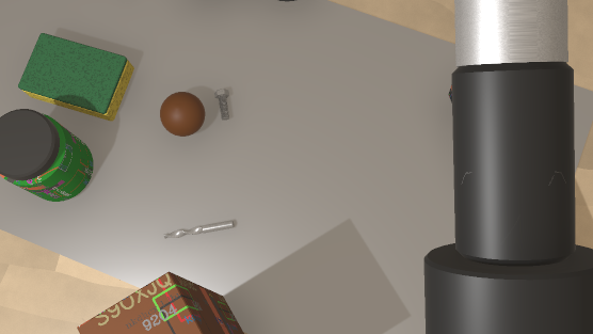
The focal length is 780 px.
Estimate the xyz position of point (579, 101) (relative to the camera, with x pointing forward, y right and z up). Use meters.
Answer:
(0.740, 0.270, 0.062)

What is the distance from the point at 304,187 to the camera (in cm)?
74.4

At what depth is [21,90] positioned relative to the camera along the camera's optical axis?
0.768 metres

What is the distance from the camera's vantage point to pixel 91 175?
75.7 centimetres

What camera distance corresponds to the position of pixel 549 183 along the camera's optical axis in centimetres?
29.9

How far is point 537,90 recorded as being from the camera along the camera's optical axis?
0.295 metres

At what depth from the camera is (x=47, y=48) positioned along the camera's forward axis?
0.768 m

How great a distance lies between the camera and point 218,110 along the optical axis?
0.770 m

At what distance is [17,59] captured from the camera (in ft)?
2.629

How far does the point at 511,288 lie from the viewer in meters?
0.290
